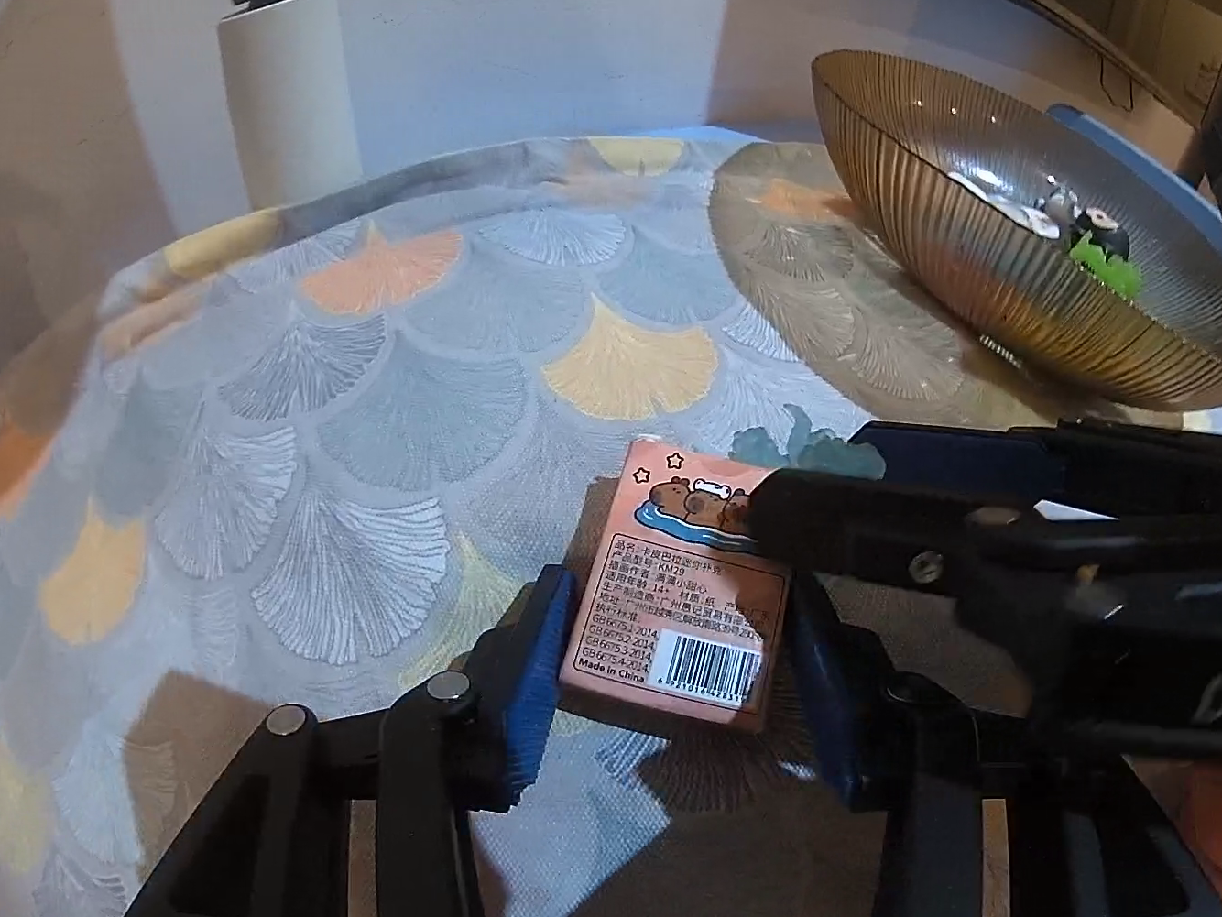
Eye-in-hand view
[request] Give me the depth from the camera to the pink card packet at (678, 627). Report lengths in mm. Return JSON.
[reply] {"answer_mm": 102}
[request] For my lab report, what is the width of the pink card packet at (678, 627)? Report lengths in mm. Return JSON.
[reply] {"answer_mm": 38}
